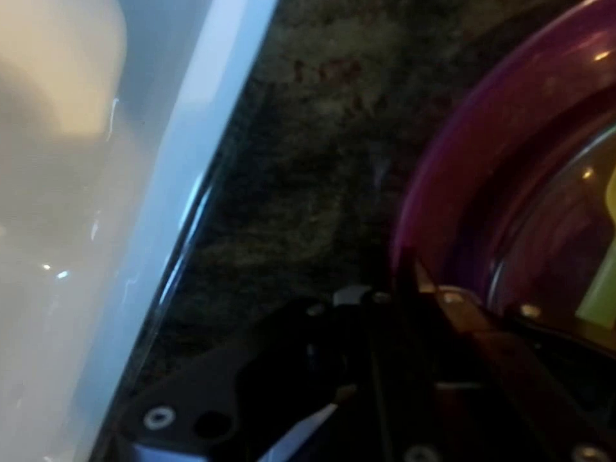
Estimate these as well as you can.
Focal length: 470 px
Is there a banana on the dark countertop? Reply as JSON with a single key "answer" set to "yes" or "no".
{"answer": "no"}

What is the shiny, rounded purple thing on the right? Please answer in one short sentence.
It looks like a purple plate or shallow bowl.

I need to know: is the spot located at (4, 289) nearer the camera than the purple dish located at (466, 154) is?
No

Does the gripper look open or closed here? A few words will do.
Hard to tell; jaws unclear

What's the front-to-back distance from the spot at pixel (467, 252) to the spot at pixel (27, 326), relative to the camera? (Unit: centimetres) A rough figure will do.
24 centimeters

